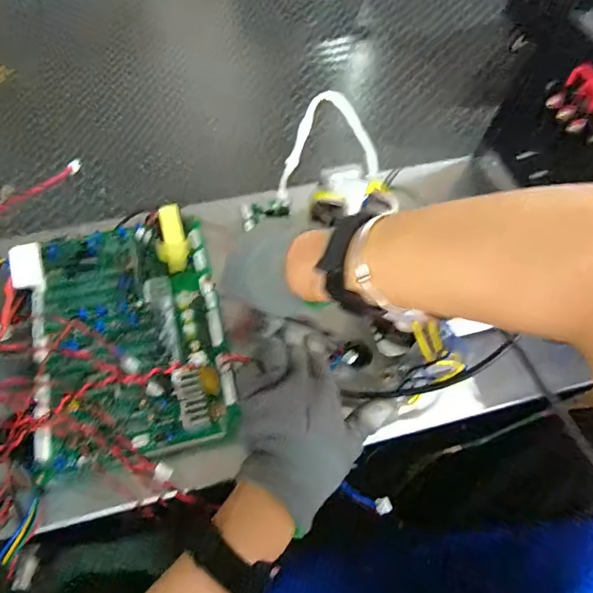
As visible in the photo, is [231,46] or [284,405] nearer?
[284,405]

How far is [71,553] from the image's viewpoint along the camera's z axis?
53.1 centimetres

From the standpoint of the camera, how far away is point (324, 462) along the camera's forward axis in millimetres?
343

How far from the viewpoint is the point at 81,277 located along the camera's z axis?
436mm

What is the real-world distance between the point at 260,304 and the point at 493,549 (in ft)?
1.078

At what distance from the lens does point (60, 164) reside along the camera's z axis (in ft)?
3.488

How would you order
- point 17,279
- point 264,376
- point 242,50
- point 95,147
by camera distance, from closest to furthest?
point 17,279
point 264,376
point 95,147
point 242,50

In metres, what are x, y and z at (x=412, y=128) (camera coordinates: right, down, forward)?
(0.322, -0.476, 1.295)

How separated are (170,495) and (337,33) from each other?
4.976 feet

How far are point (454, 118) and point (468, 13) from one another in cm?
54.2

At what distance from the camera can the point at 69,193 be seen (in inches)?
39.43

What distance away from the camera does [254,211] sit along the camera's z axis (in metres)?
0.499

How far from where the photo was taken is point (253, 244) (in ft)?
1.612

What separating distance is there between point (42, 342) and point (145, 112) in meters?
0.992

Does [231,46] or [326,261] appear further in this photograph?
[231,46]

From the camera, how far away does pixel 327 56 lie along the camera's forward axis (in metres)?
1.375

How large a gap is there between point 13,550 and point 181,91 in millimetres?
1266

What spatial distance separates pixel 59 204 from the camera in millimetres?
989

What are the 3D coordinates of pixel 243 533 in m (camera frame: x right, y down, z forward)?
(-0.037, 0.163, 0.309)

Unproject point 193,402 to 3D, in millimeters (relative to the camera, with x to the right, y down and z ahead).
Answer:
(-85, 87, 365)

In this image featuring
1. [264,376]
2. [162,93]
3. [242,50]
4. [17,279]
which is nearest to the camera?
[17,279]

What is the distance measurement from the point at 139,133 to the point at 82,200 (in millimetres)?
240

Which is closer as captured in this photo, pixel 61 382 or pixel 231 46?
pixel 61 382
